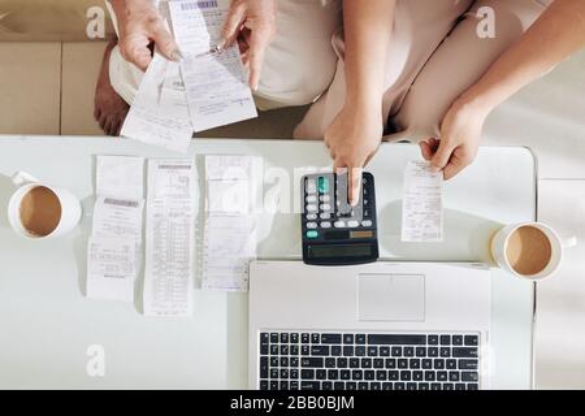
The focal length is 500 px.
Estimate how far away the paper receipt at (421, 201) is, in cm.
86.6
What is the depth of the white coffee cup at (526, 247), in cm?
80.5
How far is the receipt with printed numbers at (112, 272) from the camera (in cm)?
86.1
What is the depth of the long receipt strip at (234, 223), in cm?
86.5
